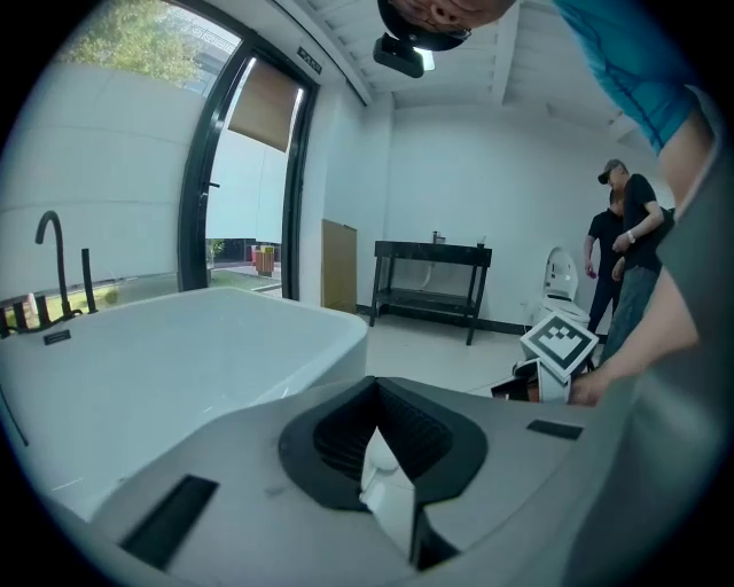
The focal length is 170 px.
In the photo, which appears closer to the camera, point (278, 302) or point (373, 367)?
point (278, 302)

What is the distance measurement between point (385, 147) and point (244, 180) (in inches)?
61.41

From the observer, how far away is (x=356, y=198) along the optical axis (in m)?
1.874

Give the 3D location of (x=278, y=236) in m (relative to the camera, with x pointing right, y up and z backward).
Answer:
(-0.858, 0.488, -1.444)

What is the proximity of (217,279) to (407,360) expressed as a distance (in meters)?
1.540

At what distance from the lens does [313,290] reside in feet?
5.228

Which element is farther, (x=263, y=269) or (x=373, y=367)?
(x=263, y=269)

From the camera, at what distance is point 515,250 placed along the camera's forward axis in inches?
60.05

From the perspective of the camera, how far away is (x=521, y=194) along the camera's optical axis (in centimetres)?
138.2

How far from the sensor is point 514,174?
1.362 meters

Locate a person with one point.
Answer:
(627,247)

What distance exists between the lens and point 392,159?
187.1cm

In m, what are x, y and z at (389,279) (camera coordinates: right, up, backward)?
(0.225, 0.128, -2.122)

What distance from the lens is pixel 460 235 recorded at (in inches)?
68.74

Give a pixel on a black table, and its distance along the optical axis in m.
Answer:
(430, 268), 1.749 m

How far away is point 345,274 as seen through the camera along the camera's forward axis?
187.0 centimetres

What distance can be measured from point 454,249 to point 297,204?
1.492m

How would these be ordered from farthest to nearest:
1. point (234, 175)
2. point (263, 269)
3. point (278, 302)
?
1. point (263, 269)
2. point (234, 175)
3. point (278, 302)

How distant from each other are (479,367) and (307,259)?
1.720 meters
